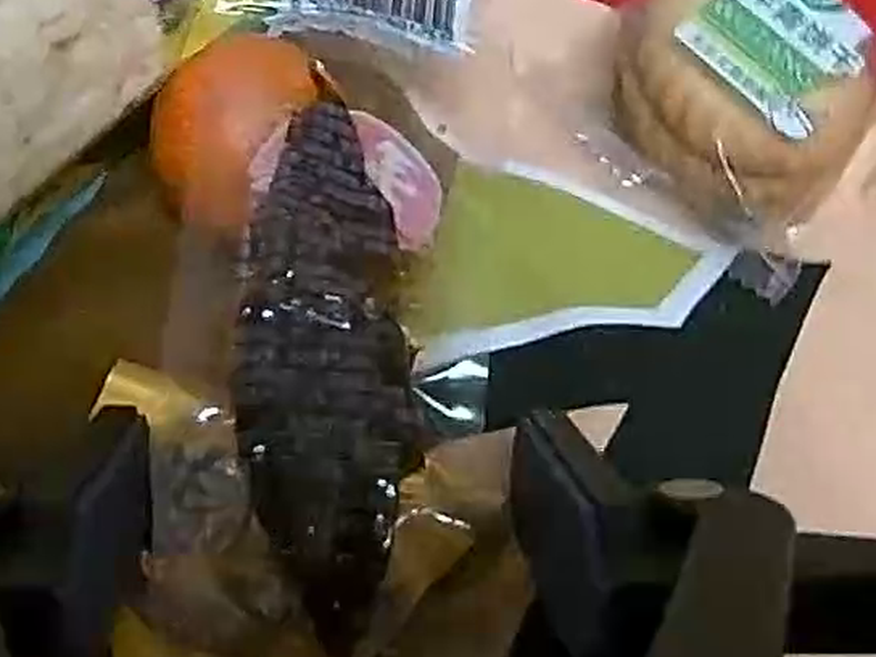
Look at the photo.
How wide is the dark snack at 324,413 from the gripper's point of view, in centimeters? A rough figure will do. 2 cm
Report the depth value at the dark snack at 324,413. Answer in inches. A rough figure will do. 6 in
